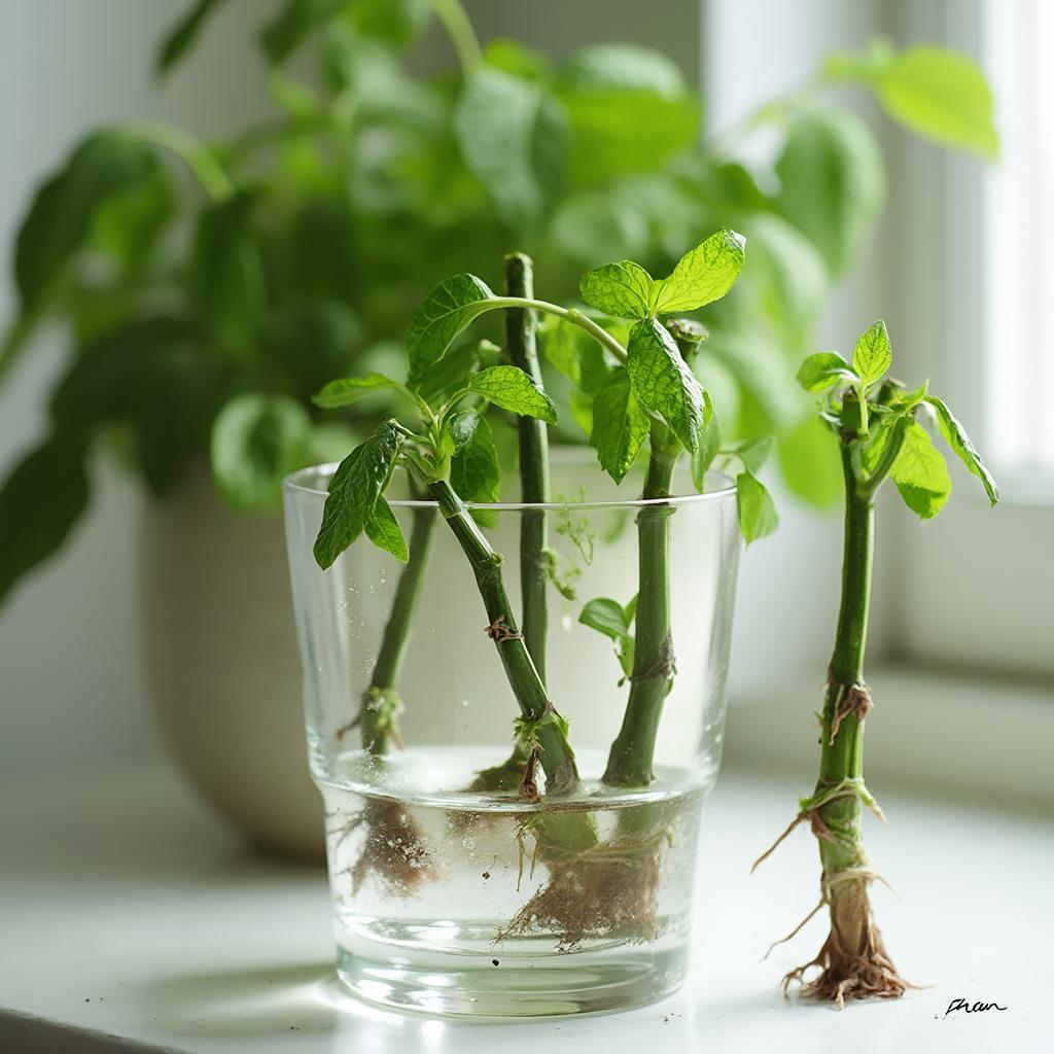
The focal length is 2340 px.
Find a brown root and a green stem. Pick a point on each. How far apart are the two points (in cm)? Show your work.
Brown root: at (599, 892), depth ~ 44.0 cm
Green stem: at (530, 462), depth ~ 45.4 cm
Gap in the image plane ~ 8.2 cm
Depth gap = 45.4 - 44.0 = 1.4 cm
Distance = sqrt(gap in the image plane**2 + depth gap**2) = sqrt(8.2**2 + 1.4**2) = 8.3 cm
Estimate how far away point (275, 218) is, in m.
0.630
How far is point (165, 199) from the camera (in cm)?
64.8
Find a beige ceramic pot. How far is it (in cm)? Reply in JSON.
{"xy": [227, 661], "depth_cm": 57.7}
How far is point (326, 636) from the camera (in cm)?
45.9
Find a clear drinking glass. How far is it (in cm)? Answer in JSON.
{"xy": [453, 788], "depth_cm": 44.5}
